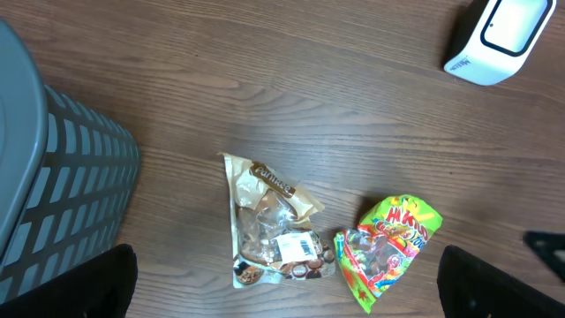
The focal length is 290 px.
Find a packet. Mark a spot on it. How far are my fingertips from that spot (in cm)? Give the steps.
Where the fingertips would meet: pixel (281, 261), depth ≈ 9.5 cm
Packet: pixel (377, 248), depth ≈ 40.1 cm
Ahead = object depth - fingertip depth = 40.1 - 9.5 = 30.6 cm
Right of the fingertips ≈ 13.2 cm
Down from the fingertips ≈ 9.1 cm
Total distance = √(ahead² + right² + down²) = √(30.6² + 13.2² + 9.1²) = 34.5 cm
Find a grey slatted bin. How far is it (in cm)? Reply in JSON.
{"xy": [69, 153], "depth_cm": 21.0}
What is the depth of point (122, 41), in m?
0.411
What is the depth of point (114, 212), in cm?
35.0
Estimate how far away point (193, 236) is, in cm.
41.7
